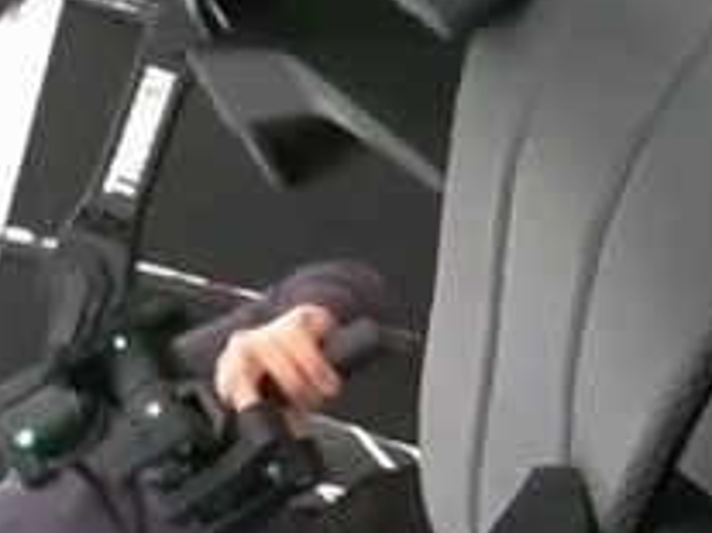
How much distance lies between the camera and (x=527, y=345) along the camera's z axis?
0.117 meters

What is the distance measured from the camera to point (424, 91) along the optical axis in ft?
0.577

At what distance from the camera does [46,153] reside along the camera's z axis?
239.5cm

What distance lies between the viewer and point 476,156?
13.9cm

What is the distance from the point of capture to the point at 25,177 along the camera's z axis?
239.1 cm

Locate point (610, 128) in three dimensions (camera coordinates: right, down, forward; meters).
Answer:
(0.025, -0.014, 0.108)

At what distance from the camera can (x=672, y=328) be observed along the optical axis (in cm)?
8.7

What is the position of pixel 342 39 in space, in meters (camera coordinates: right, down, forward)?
(-0.002, -0.038, 0.189)

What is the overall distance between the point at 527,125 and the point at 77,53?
243.5 centimetres

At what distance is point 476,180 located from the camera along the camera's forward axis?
13.8cm

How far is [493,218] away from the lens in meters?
0.131

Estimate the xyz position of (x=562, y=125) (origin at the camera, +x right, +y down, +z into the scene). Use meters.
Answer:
(0.022, -0.015, 0.118)

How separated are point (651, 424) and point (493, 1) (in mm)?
56

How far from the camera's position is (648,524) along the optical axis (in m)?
0.086
